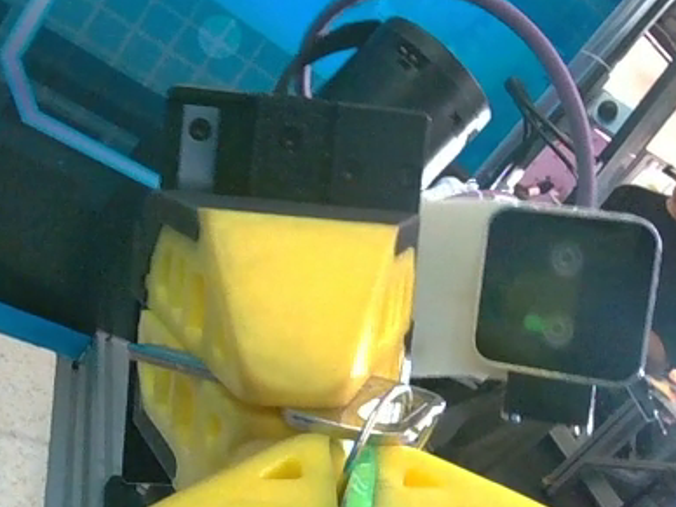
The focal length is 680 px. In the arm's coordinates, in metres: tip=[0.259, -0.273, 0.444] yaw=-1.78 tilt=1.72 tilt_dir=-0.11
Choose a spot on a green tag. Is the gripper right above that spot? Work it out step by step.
Green tag: at (365, 476)
Where the gripper would land: (352, 479)
Offset right in the image ≈ -0.005 m
Offset up in the image ≈ -0.013 m
Image right, in the arm's axes = (cos(yaw), sin(yaw)) = (cos(-1.78), sin(-1.78)) = (-0.208, -0.978)
Image up, in the arm's axes = (-sin(yaw), cos(yaw)) = (0.978, -0.208)
Move = offset right × image right + offset up × image up = -0.005 × (-0.208, -0.978) + (-0.013) × (0.978, -0.208) = (-0.012, 0.008) m
Goal = tip + move = (0.259, -0.273) + (-0.012, 0.008) = (0.247, -0.265) m
Length of the move = √((-0.012)² + 0.008²) = 0.014 m
Lined up (within 0.02 m)? 0.014 < 0.02, so yes
